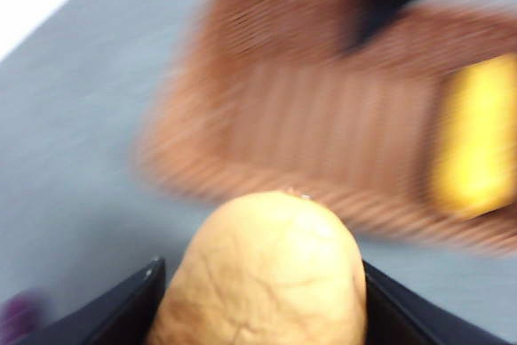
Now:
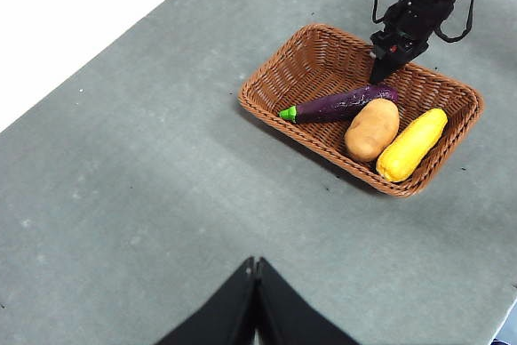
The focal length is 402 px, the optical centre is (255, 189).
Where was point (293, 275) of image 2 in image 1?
hidden
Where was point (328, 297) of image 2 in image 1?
hidden
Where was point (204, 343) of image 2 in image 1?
on the gripper
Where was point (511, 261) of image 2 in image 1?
out of view
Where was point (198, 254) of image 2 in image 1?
hidden
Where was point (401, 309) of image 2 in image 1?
hidden
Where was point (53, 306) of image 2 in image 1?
out of view
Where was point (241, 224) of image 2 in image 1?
hidden
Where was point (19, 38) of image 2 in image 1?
out of view
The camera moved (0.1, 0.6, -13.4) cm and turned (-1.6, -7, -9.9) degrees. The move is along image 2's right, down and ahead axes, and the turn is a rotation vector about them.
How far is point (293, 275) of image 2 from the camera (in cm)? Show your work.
Match in image 1: hidden, so can't triangulate
Depth by eye ≈ 51.4 cm
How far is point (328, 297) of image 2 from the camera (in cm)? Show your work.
Match in image 1: hidden, so can't triangulate
Depth by eye ≈ 49.5 cm
